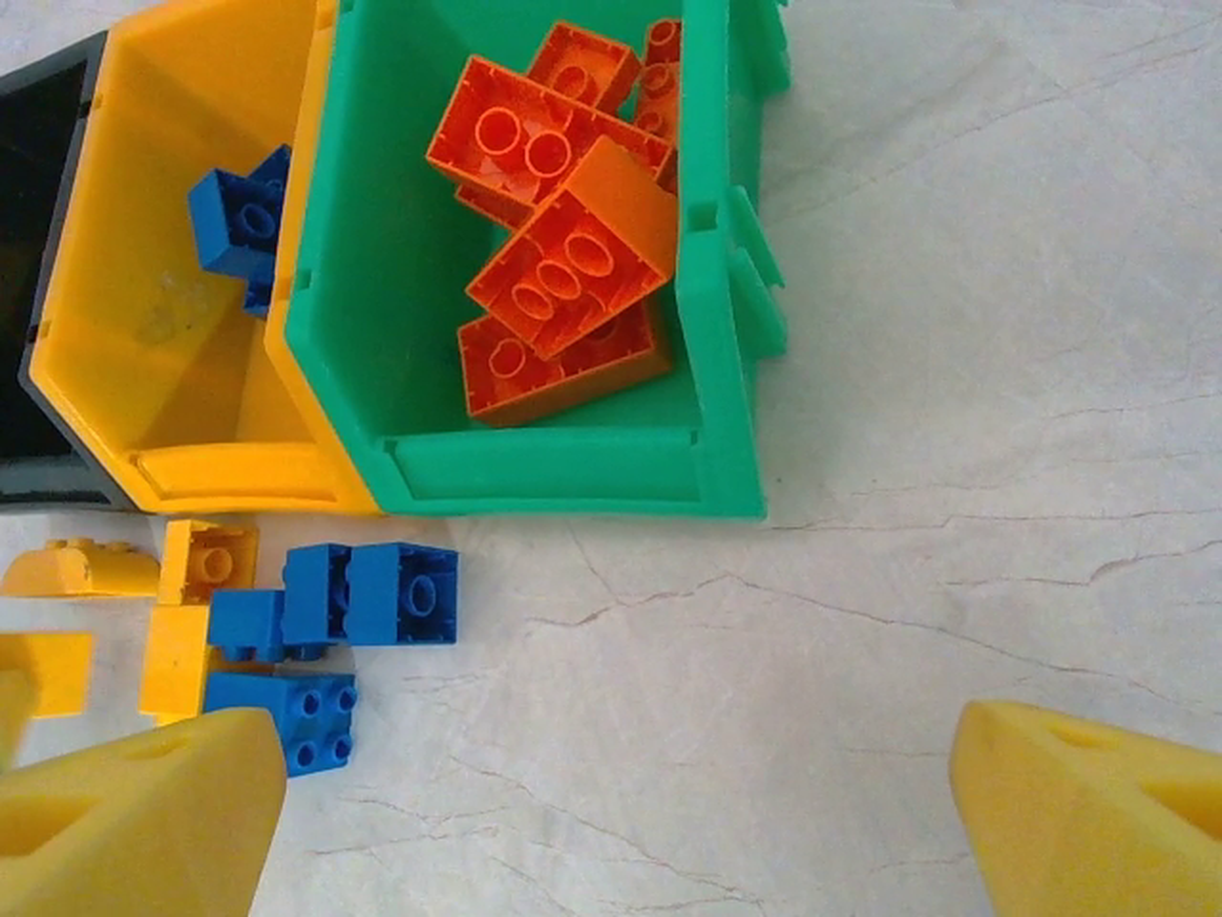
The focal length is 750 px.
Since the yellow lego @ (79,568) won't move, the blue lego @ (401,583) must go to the left in the image to meet it.
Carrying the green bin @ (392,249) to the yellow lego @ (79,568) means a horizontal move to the left in the frame.
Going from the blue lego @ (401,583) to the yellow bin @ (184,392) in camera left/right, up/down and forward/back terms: 10.0 centimetres to the left, 6.6 centimetres up and 5.5 centimetres forward.
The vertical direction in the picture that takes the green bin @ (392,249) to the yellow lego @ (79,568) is down.
